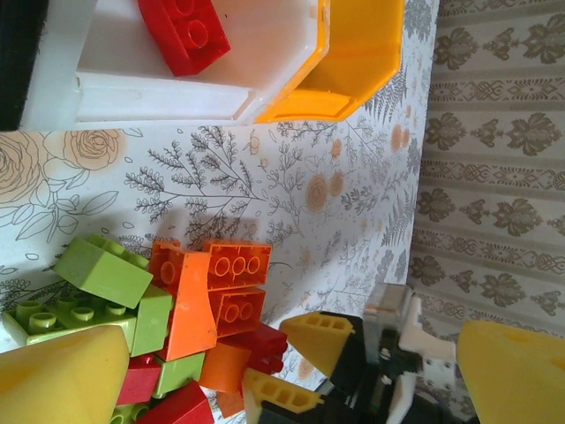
**Question:** Which side of the frame should the yellow-green lego at pixel (33, 322) be slid toward to align with the gripper?
(A) left
(B) right
**Answer:** B

**Question:** If the fingertips moved straight toward the white container at pixel (102, 75) and could travel 0.2 meters, would they fall short of it?
(A) No
(B) Yes
**Answer:** A

**Question:** Say the robot moves its gripper 0.1 meters forward in the direction it's pointing. Would the fingertips end up short of where they'd be level with the yellow-green lego at pixel (33, 322)?
(A) No
(B) Yes
**Answer:** A

**Question:** For moving the white container at pixel (102, 75) to the yellow-green lego at pixel (33, 322), state the direction in the image: up or down.
(A) up
(B) down
**Answer:** B

**Question:** In this frame, does nudging the green lego at pixel (97, 265) right put more distance between it and the gripper?
(A) Yes
(B) No
**Answer:** B

**Question:** Which vertical direction in the image is the green lego at pixel (97, 265) from the white container at pixel (102, 75)? Select up or down.
(A) up
(B) down
**Answer:** B

